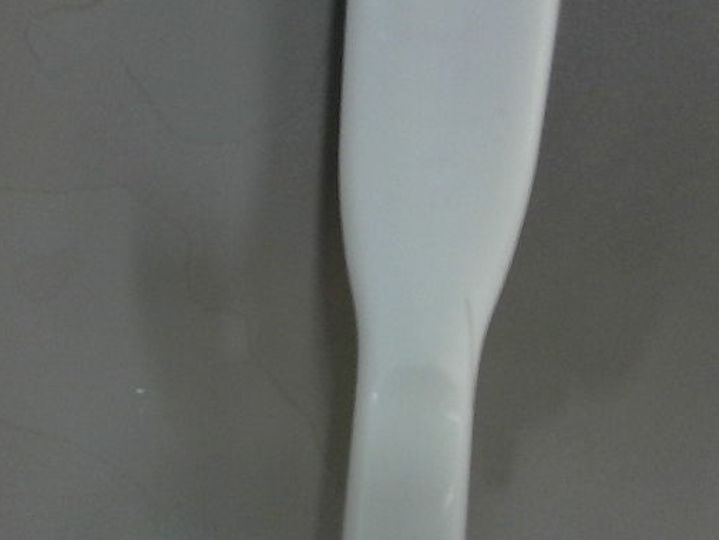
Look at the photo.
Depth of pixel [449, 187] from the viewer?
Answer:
roughly 5.5 in
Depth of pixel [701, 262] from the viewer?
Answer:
roughly 7.3 in
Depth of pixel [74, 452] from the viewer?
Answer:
roughly 7.7 in
